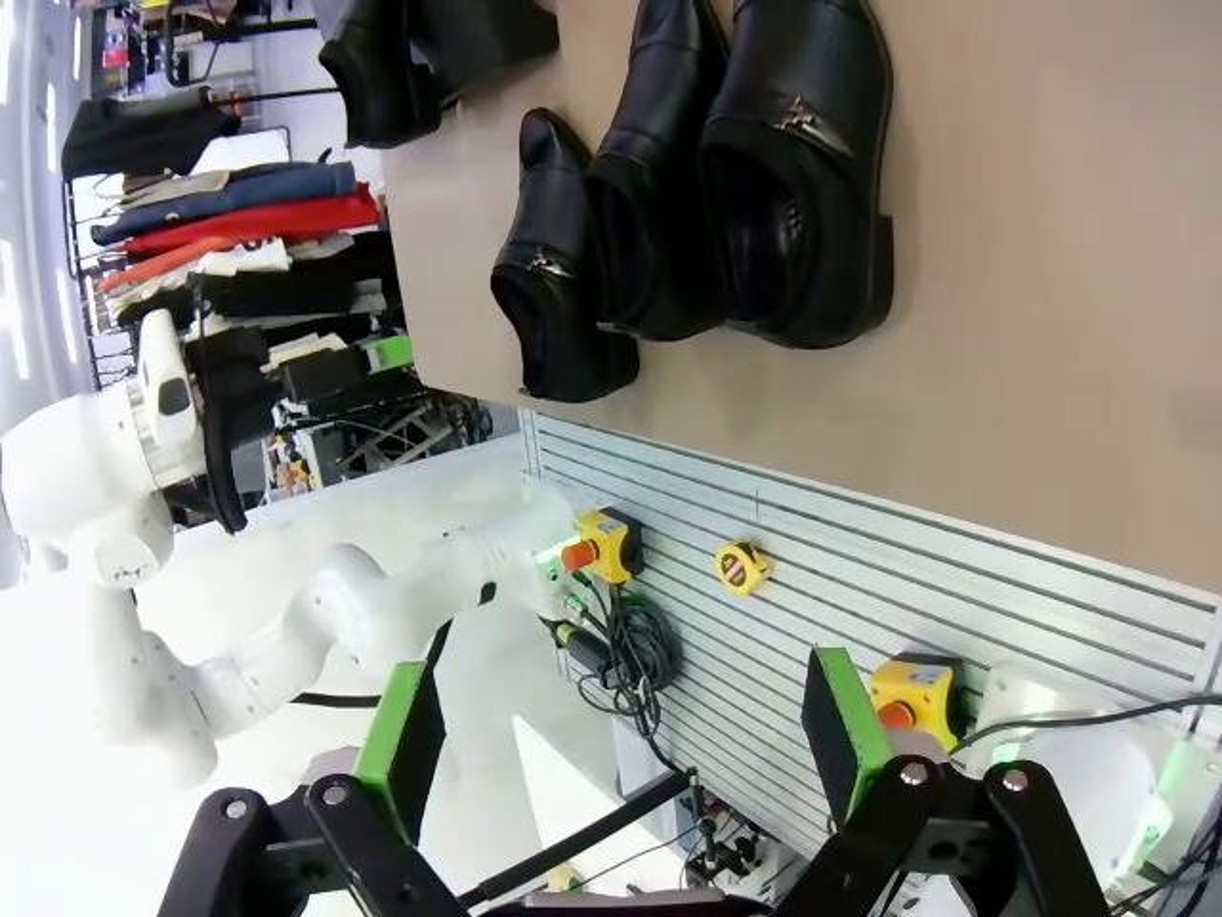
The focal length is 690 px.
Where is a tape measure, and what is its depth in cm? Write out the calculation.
Position in the image: (745, 568)
Edges: (721, 548), (759, 586)
Size in the image = √((759 - 721)² + (586 - 548)²) = 54 px
Physical size ≈ 6.2 cm
Depth = focal length × physical size / size in the image = 690 × 6.2 / 54 = 79.2 cm
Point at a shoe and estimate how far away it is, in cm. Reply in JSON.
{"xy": [545, 277], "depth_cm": 54.9}
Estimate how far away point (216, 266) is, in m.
1.517
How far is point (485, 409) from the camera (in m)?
3.220
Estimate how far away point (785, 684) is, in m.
0.778
